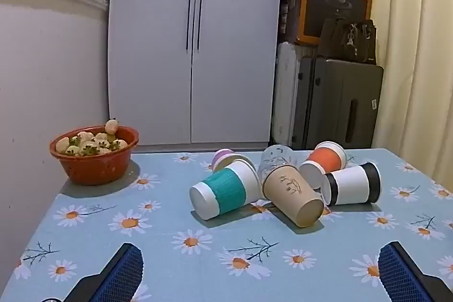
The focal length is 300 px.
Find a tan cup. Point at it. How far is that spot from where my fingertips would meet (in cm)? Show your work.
Where the fingertips would meet: pixel (261, 240), depth ≈ 13.1 cm
Tan cup: pixel (286, 187), depth ≈ 44.0 cm
Ahead = object depth - fingertip depth = 44.0 - 13.1 = 30.9 cm
Right of the fingertips ≈ 3.6 cm
Down from the fingertips ≈ 0.1 cm
Total distance = sqrt(ahead^2 + right^2 + down^2) = sqrt(30.9^2 + 3.6^2 + 0.1^2) = 31.1 cm
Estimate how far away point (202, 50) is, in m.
1.61
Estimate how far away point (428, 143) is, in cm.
117.1
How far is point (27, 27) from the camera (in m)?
0.61
